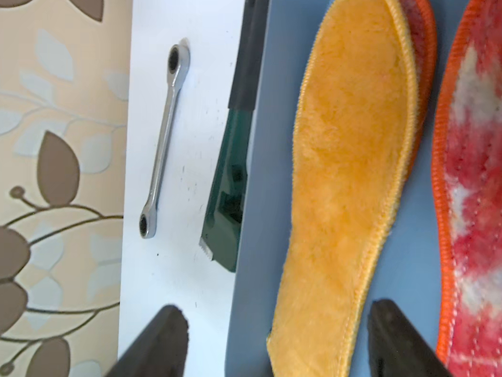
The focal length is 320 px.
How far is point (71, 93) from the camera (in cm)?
51.3
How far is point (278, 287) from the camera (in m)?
0.216
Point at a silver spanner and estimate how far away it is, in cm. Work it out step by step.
Position in the image: (179, 56)
Edges: (147, 238), (181, 44)
Size in pixels = √((181 − 147)² + (238 − 44)²) = 197 px
True size ≈ 21.9 cm
Depth = focal length × true size ÷ size in pixels = 320 × 21.9 ÷ 197 = 35.6 cm
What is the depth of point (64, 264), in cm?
50.2
